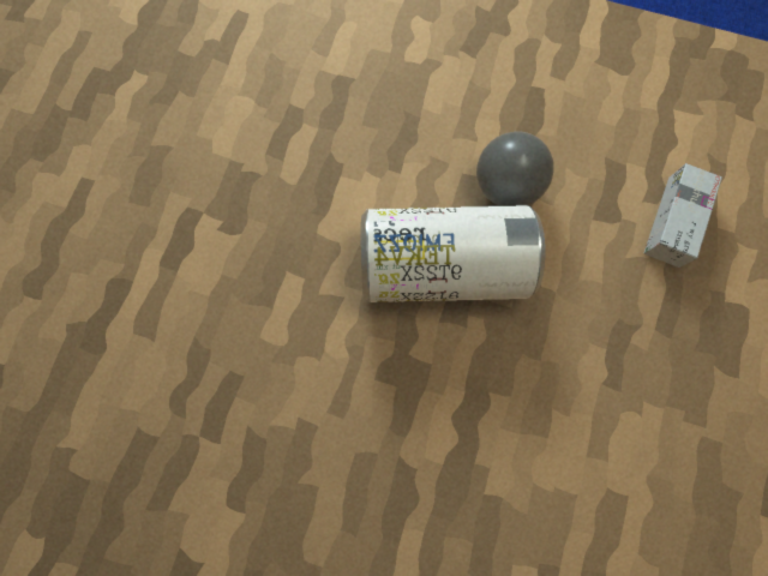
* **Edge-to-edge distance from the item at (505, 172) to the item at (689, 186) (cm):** 9
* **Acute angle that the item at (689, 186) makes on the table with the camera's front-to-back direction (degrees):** 24
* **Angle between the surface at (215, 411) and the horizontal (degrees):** 0
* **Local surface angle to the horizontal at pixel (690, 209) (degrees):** 0
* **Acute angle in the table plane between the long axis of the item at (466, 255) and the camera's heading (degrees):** 89
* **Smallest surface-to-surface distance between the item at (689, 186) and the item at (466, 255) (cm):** 10
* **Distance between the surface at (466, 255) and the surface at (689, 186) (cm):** 19
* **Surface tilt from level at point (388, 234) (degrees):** 7
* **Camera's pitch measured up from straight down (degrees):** 14
